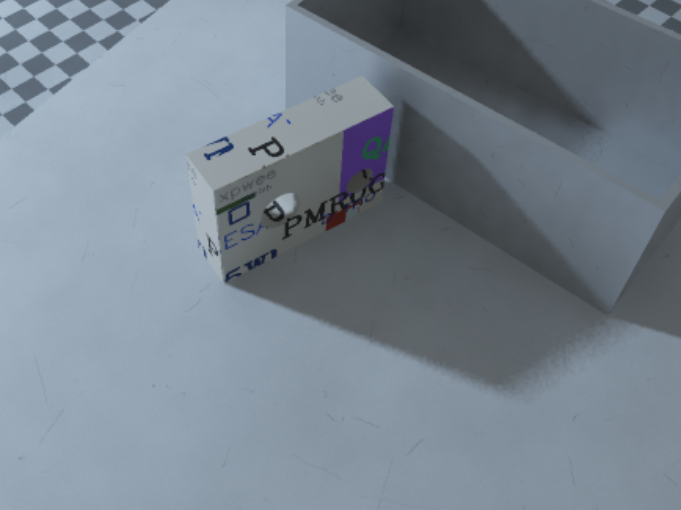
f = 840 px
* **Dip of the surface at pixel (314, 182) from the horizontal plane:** 90 degrees
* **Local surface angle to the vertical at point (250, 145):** 90 degrees
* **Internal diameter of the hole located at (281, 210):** 18 millimeters
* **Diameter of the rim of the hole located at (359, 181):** 13 millimeters
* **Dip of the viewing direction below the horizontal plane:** 54 degrees
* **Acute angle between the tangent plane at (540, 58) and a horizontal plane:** 90 degrees
